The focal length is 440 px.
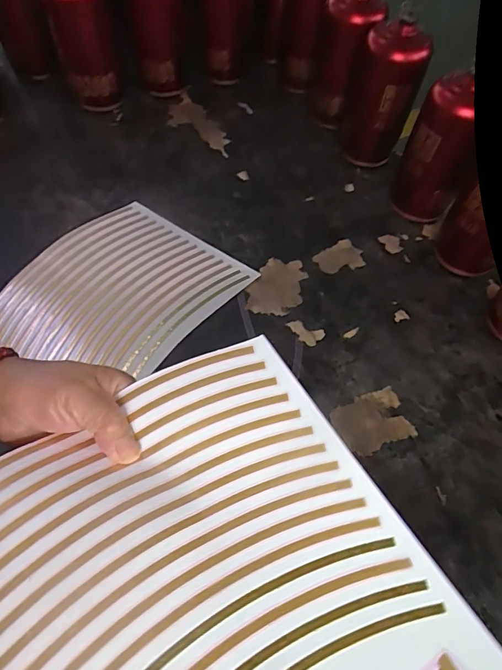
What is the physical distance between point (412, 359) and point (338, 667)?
1.066 feet

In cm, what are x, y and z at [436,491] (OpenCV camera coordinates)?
(17.4, 14.7, 41.2)

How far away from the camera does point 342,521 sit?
26.7cm

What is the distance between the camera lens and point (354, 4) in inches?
22.21

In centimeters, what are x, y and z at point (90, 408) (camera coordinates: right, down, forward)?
(-10.1, 4.6, 27.7)

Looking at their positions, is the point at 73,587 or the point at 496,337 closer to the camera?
the point at 73,587

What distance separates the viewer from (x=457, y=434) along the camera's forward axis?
442mm

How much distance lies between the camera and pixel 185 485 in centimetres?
28.0

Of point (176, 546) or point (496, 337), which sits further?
point (496, 337)

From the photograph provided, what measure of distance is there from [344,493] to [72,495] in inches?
6.50

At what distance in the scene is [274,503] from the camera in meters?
0.273

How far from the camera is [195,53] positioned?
688 millimetres

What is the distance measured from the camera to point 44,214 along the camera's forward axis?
0.560 meters

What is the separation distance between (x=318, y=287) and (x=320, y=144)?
11.23 inches

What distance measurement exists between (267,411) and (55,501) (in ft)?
0.455

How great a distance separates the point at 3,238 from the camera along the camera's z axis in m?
0.537

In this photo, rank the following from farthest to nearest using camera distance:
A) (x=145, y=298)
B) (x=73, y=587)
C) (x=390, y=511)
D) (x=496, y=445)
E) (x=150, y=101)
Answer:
(x=150, y=101) > (x=145, y=298) > (x=496, y=445) > (x=390, y=511) > (x=73, y=587)

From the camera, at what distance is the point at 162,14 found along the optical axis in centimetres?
63.7

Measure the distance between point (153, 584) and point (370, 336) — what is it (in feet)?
1.129

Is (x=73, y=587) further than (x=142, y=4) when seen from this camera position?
No

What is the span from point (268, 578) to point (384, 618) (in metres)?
0.066

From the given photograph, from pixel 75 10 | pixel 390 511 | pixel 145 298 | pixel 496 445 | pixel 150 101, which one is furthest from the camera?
pixel 150 101

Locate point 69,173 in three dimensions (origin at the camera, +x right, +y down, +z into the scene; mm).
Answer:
(-251, -224, 610)
